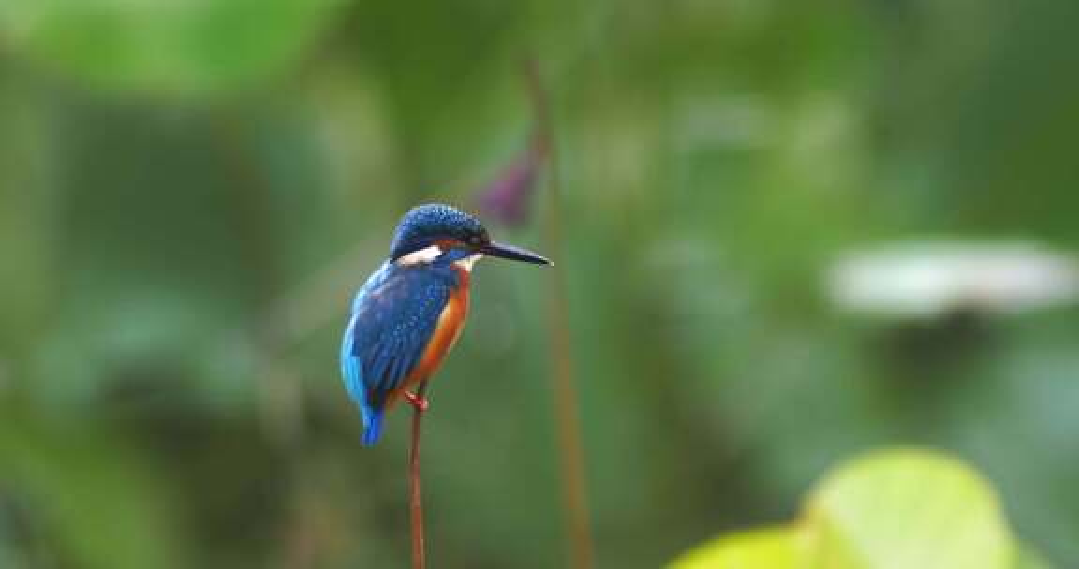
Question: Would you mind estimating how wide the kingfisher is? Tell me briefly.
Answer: Around 5.4 centimetres across.

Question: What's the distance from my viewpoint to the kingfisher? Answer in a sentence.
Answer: That's 118.0 centimetres.

